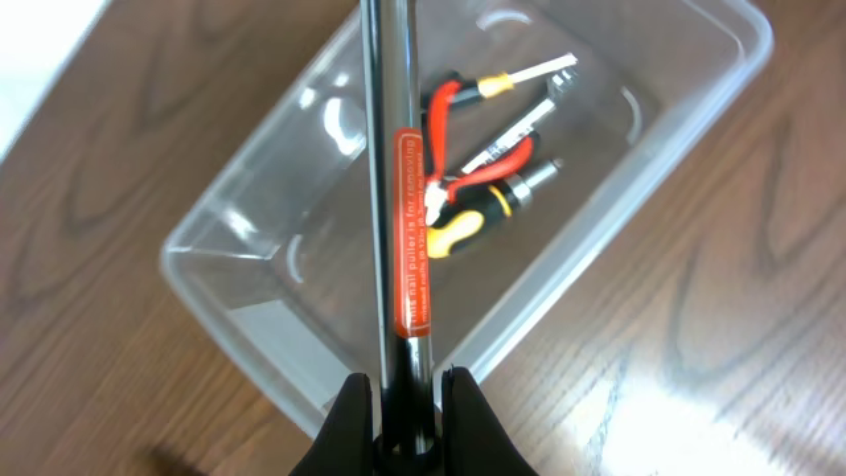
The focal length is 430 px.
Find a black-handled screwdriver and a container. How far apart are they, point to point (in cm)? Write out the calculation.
Black-handled screwdriver: at (485, 205), depth ≈ 30.1 cm
Container: at (269, 250), depth ≈ 34.5 cm
Difference across the image ≈ 17.1 cm
Depth difference = 34.5 - 30.1 = 4.4 cm
Total distance = √(difference across the image² + depth difference²) = √(17.1² + 4.4²) = 17.7 cm
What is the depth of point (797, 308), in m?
0.288
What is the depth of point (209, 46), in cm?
37.1
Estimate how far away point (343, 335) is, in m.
0.333
